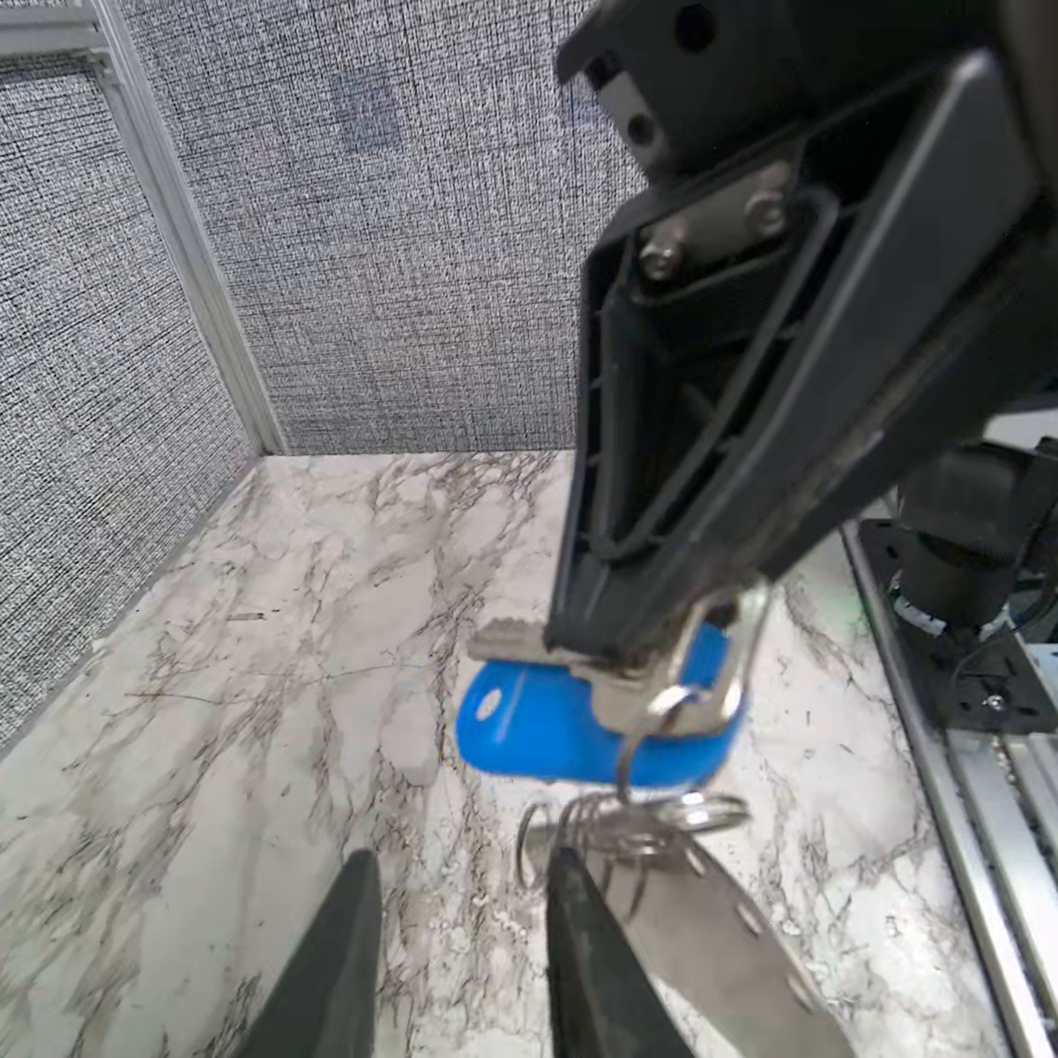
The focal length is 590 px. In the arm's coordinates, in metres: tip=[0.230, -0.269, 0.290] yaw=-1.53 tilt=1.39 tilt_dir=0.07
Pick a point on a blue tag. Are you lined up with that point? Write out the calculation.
Blue tag: pixel (540, 736)
Spot straight below the gripper: below the picture
Gap right in the picture ≈ 0.017 m
Gap up in the picture ≈ 0.008 m
Picture right, in the arm's axes = (cos(yaw), sin(yaw)) = (cos(-1.53), sin(-1.53)) = (0.041, -0.999)
Picture up, in the arm's axes = (-sin(yaw), cos(yaw)) = (0.999, 0.041)
Move = gap right · picture right + gap up · picture up = 0.017 · (0.041, -0.999) + 0.008 · (0.999, 0.041) = (0.009, -0.017) m
Goal = tip + move = (0.230, -0.269) + (0.009, -0.017) = (0.239, -0.286) m
Length of the move = √(0.009² + (-0.017)²) = 0.019 m
Lined up (within 0.02 m)? 0.019 < 0.02, so yes
